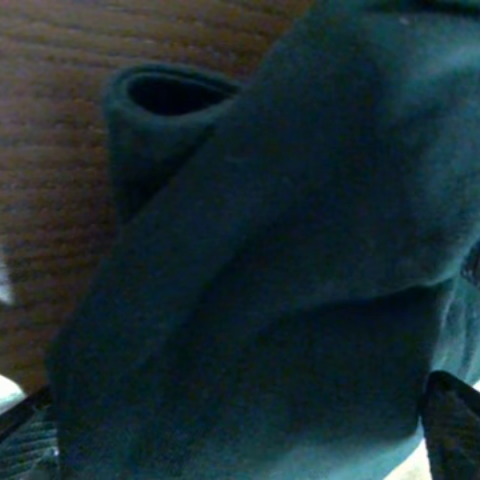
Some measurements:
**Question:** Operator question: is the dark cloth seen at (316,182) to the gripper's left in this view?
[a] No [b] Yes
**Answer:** [a] No

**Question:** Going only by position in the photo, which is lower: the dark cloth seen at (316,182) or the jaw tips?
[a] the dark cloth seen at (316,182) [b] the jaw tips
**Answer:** [b] the jaw tips

